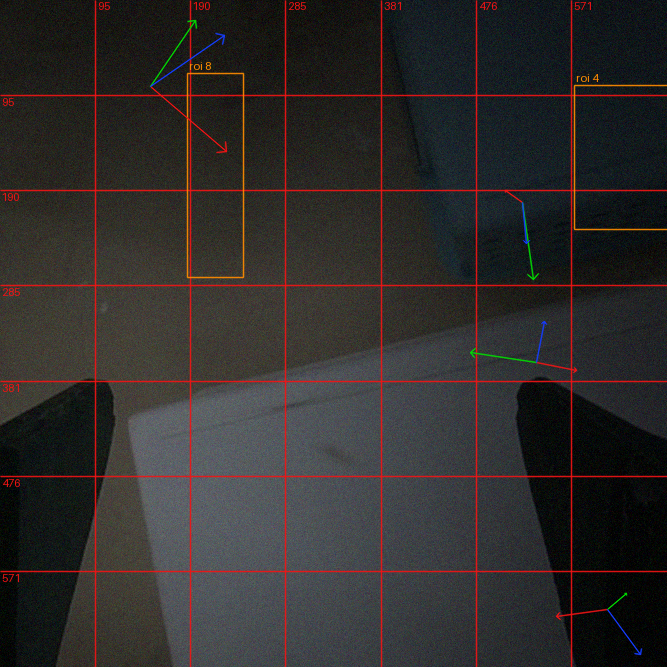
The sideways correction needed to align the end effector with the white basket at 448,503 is 5.2 centimeters to the right.
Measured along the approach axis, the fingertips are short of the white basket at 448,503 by 3.2 centimeters.
